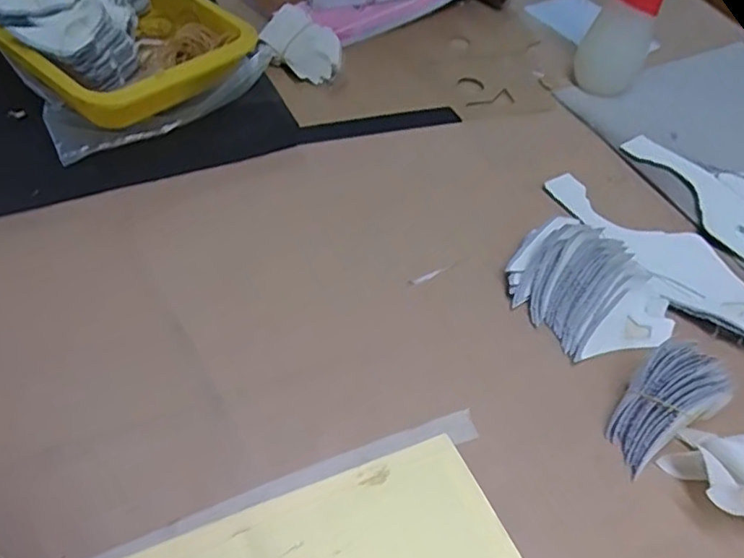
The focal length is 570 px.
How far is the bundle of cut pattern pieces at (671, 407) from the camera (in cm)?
39.0
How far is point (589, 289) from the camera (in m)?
0.425
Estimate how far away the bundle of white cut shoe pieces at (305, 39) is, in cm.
60.4
